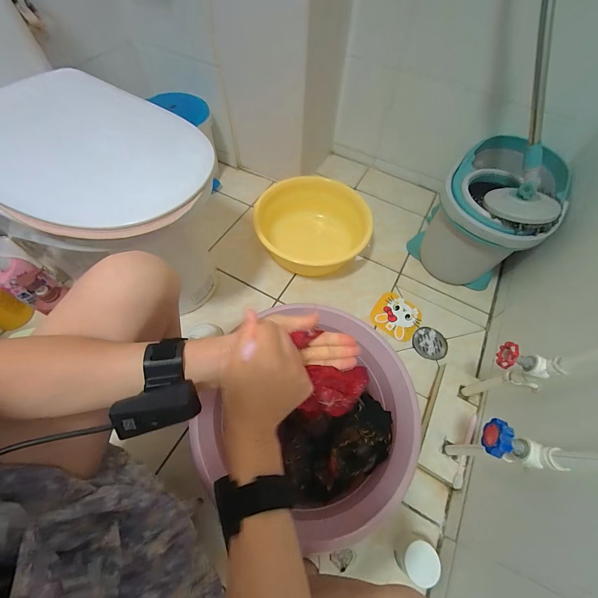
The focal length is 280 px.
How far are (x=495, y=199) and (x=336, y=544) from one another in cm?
84.1

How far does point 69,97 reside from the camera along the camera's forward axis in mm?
598

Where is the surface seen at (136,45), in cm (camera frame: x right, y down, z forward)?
(-53.8, -83.8, 91.3)

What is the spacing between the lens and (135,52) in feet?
3.044

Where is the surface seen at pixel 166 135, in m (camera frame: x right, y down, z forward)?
(-0.294, -0.363, 0.612)

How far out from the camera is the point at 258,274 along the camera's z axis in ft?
3.139

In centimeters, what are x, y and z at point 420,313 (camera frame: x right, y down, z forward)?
(39.5, 4.8, 89.6)

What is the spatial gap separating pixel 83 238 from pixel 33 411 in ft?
0.963

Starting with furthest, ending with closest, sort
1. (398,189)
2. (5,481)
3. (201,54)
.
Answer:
(398,189) > (201,54) > (5,481)

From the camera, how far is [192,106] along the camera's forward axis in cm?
98.1

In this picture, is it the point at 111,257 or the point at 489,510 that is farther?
the point at 489,510

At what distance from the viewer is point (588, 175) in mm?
877

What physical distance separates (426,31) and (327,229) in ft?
2.694

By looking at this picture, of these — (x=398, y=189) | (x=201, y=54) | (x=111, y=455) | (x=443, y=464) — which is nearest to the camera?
(x=111, y=455)

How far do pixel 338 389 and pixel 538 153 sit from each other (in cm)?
72.2

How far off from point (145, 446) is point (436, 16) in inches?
64.70

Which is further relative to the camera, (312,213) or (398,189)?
(398,189)

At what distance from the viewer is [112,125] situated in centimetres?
62.4

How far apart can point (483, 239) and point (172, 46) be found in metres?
1.159

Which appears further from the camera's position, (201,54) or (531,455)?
(201,54)

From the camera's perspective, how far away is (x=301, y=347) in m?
0.324

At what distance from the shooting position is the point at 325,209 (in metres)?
0.996

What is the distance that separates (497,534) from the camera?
48.3cm
